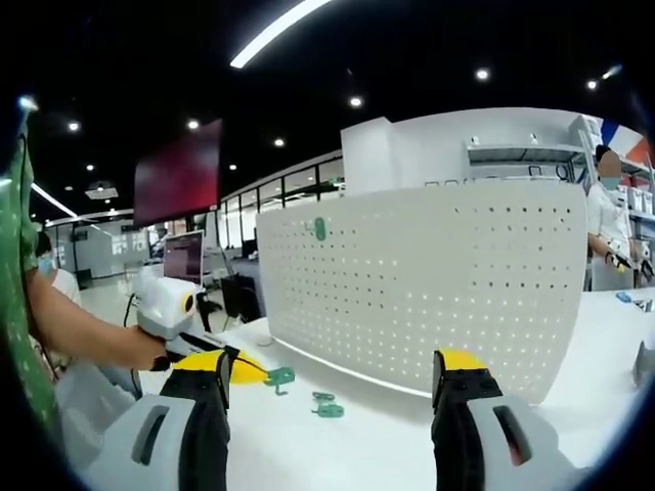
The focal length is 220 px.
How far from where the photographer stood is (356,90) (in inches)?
94.55

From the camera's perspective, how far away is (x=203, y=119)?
2.223 meters

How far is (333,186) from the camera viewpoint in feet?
12.997

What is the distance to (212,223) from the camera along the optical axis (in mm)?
4946

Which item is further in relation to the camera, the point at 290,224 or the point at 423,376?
the point at 290,224

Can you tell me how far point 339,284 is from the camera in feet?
1.363

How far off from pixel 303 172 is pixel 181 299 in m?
4.539

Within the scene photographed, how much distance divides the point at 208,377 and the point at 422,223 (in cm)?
31.2

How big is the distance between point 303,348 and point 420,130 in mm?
2913

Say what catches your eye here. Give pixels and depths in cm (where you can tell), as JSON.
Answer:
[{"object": "person", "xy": [606, 210]}, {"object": "green hook", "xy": [278, 380], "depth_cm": 23.6}, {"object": "white perforated mounting plate", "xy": [430, 286], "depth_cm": 30.3}]

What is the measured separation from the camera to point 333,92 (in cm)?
244.0

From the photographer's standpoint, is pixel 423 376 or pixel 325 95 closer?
pixel 423 376

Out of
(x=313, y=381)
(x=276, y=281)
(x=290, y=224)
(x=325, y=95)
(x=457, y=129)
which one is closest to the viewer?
(x=313, y=381)

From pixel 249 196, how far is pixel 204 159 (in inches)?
203.43

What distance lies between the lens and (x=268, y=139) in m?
3.696

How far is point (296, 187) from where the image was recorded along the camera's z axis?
4.535 m

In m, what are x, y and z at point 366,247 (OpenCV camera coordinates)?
(0.061, -0.011, 0.366)

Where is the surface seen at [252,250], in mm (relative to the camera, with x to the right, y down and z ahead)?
(-1105, -46, 2908)
